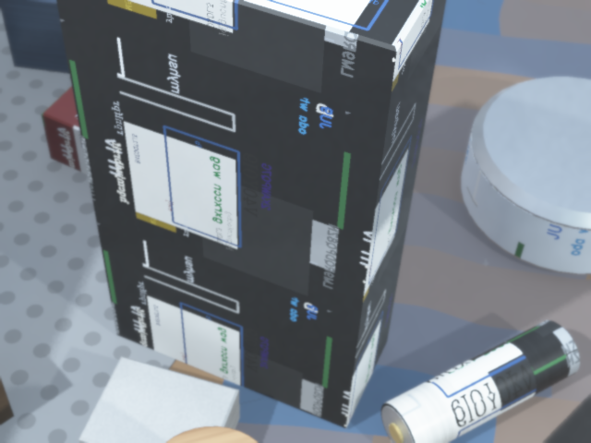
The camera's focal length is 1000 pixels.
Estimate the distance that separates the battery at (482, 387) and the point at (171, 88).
15.0 cm.
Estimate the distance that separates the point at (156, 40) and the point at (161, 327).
12.9 cm.
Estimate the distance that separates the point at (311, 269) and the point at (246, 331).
4.9 cm.
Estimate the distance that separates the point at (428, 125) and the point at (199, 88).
21.0 cm.
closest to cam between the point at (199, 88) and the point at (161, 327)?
The point at (199, 88).
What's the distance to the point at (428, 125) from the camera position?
44.7 cm.
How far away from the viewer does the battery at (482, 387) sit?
33.3 cm.
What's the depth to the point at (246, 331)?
32.6 cm.
